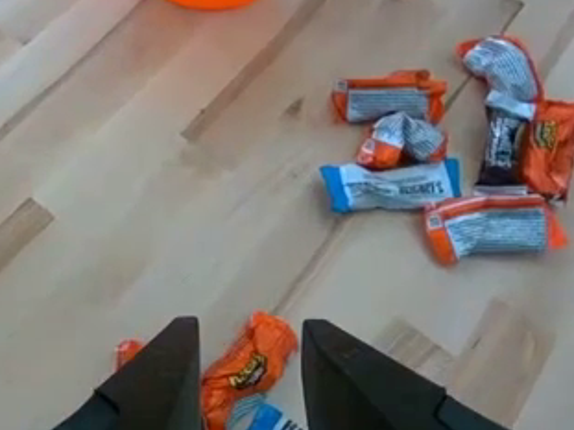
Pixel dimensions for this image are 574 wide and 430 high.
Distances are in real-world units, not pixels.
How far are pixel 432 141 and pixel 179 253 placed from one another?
0.17 m

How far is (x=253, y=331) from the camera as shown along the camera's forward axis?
332 mm

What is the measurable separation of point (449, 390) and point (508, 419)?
3.5 cm

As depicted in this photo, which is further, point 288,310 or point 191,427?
point 288,310

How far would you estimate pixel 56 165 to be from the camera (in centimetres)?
36.8

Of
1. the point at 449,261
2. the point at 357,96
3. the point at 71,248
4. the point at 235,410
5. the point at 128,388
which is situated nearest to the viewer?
the point at 128,388

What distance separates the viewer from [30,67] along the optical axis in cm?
39.8

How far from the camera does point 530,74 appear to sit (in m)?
0.43

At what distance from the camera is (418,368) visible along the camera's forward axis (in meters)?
0.35

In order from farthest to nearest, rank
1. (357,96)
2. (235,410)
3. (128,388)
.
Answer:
1. (357,96)
2. (235,410)
3. (128,388)

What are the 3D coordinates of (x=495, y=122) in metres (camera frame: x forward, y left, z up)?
(0.415, -0.133, 0.060)

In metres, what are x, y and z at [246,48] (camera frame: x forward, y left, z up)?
(0.436, 0.031, 0.119)

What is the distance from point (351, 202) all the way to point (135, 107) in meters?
0.16

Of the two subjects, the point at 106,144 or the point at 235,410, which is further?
the point at 106,144

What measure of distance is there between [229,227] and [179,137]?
0.07m

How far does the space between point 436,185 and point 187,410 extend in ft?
1.11

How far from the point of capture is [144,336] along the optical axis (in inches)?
13.01

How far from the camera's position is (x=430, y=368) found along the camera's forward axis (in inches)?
13.91

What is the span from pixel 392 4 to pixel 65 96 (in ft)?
0.84

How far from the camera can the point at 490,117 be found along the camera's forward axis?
42.1cm

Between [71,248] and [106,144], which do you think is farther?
[106,144]

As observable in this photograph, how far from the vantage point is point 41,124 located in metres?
0.38

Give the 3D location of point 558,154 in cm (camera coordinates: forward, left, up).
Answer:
(42.0, -17.4, 3.9)
